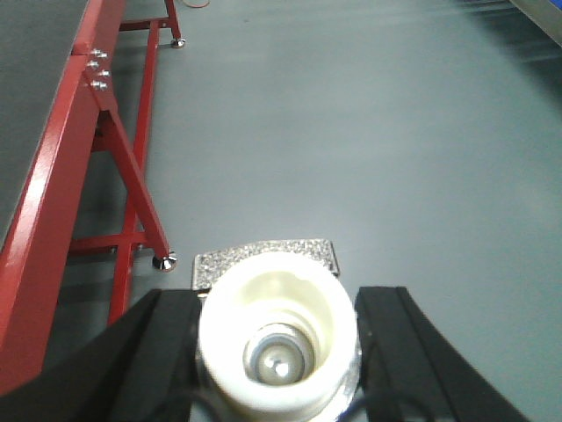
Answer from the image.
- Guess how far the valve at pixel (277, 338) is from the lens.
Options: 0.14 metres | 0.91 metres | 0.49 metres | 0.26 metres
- 0.14 metres
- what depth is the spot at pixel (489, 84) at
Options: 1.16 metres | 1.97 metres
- 1.97 metres
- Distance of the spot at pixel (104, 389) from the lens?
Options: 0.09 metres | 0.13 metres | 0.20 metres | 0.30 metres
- 0.09 metres
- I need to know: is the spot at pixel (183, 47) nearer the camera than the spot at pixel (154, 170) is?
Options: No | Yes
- No
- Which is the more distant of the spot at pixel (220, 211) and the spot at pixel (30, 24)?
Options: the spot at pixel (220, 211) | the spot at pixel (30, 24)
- the spot at pixel (220, 211)
